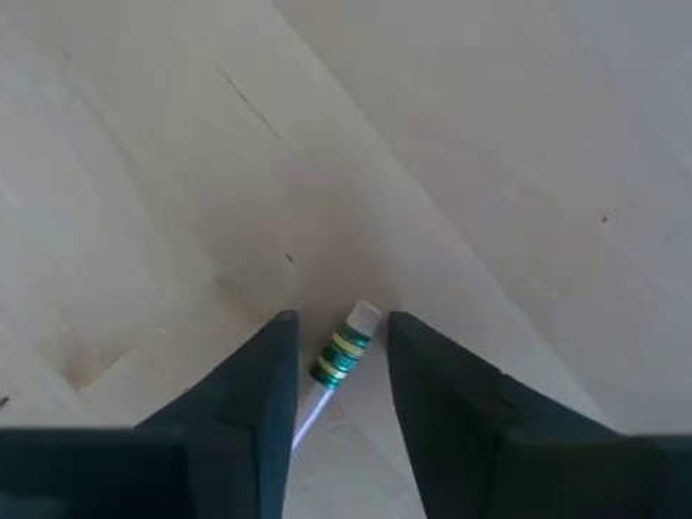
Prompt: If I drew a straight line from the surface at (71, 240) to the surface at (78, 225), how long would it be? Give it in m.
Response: ~0.004 m.

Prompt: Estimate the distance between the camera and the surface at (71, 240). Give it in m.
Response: ~0.082 m.

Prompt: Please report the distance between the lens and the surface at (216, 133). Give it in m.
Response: ~0.086 m.

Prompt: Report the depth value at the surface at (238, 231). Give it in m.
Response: ~0.088 m.

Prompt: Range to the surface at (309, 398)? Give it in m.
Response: ~0.095 m.

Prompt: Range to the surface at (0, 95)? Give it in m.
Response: ~0.082 m.

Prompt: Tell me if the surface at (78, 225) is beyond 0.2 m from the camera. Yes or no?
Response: No.

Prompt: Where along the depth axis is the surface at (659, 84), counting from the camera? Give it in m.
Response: ~0.091 m.

